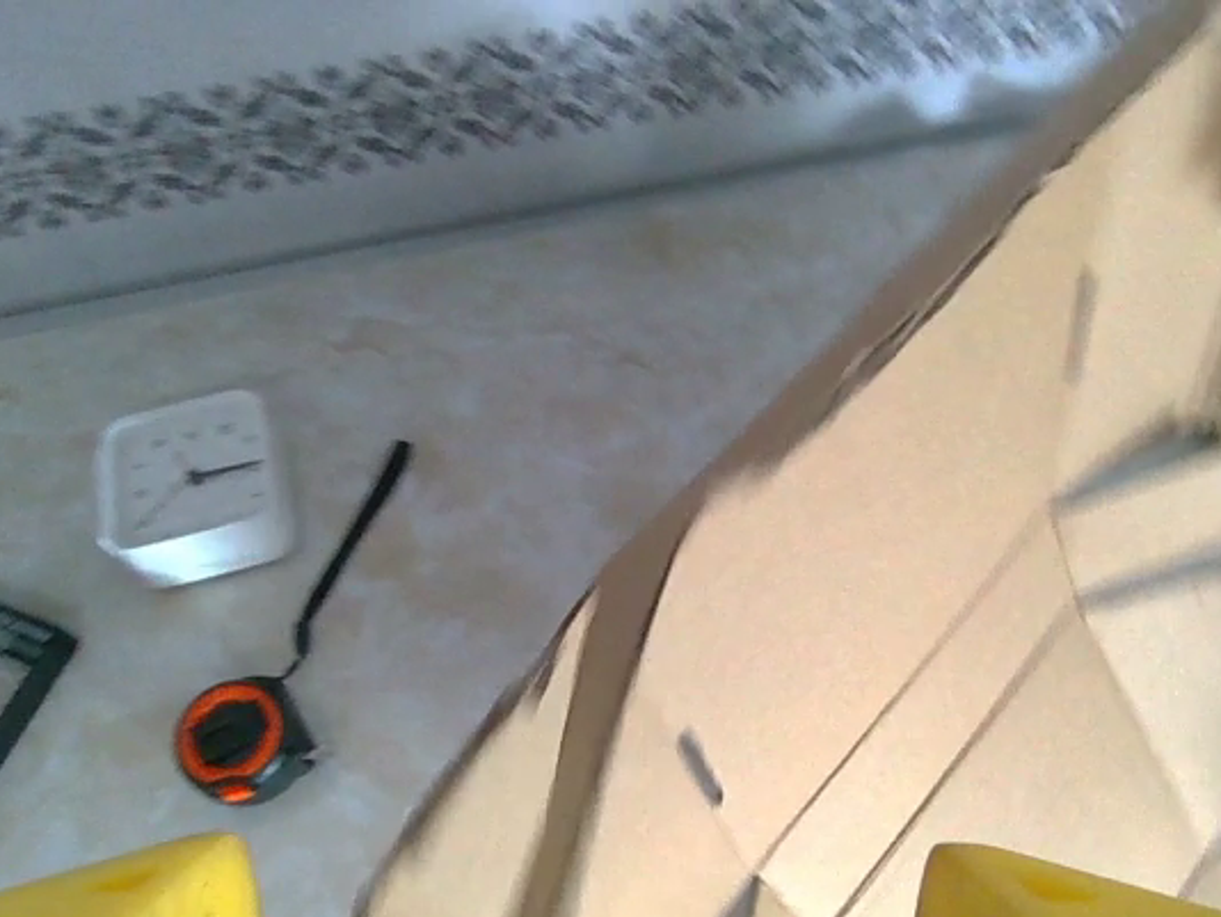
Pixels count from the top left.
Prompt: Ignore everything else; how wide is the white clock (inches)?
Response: 3.6

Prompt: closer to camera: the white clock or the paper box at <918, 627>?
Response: paper box

